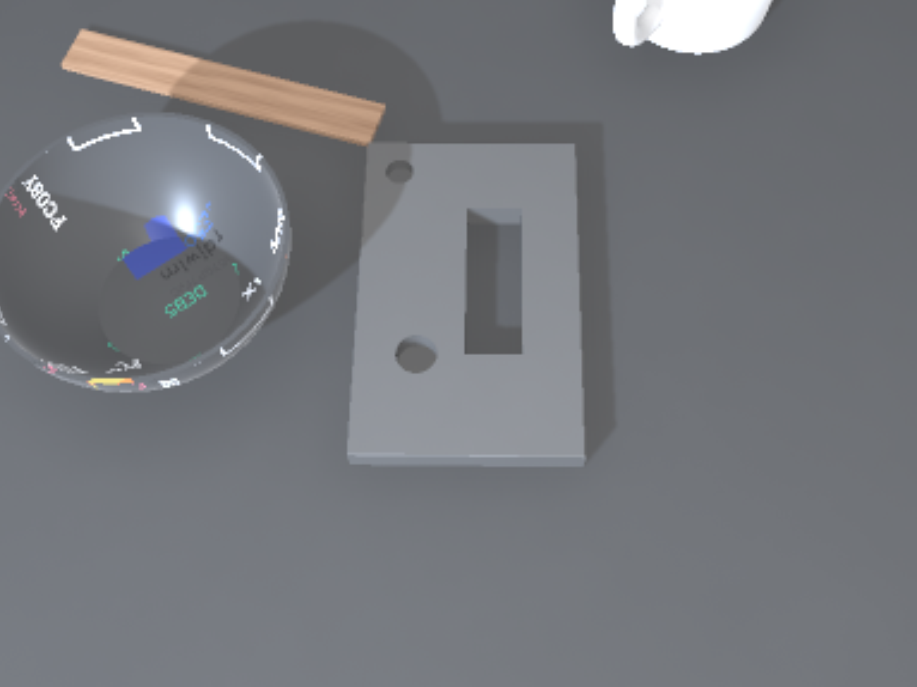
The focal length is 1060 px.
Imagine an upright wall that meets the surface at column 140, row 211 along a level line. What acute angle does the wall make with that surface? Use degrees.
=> 40
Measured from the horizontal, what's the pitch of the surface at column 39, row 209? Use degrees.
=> 68
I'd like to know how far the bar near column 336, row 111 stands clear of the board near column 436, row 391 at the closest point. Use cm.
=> 0.5
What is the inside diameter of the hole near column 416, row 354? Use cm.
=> 1.6
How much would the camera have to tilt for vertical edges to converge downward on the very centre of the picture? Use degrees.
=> 25
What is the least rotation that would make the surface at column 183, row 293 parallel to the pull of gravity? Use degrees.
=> 90
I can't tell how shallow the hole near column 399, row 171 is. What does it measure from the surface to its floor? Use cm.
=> 0.6
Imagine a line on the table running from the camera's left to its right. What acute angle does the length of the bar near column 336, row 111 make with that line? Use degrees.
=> 18
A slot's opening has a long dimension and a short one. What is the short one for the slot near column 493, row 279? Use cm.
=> 2.2
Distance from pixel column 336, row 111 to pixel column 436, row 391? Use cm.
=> 14.5
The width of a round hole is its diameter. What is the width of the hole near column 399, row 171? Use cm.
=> 1.2
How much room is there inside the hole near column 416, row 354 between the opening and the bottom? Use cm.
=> 0.9
